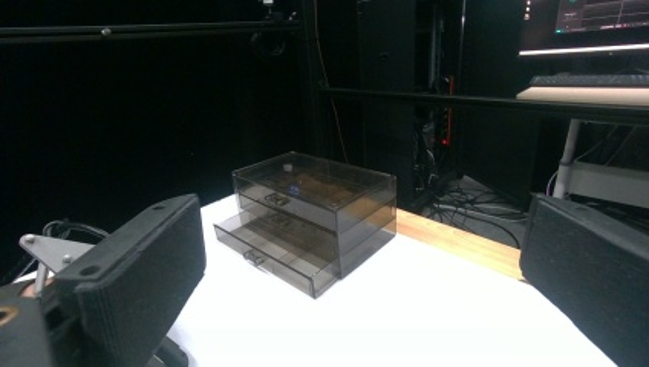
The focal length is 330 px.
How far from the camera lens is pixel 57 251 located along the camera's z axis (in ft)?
0.867
